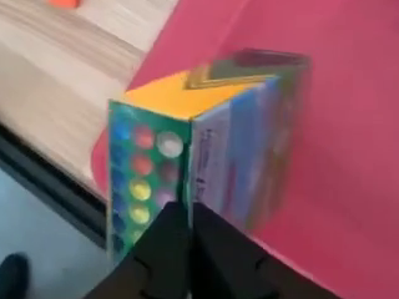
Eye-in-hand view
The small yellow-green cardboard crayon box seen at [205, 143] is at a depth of 10.7 cm.
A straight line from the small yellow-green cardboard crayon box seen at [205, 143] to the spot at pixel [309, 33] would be 15.2 cm long.
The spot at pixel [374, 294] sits 22.2 cm from the camera.
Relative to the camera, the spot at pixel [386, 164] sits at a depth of 22.2 cm.
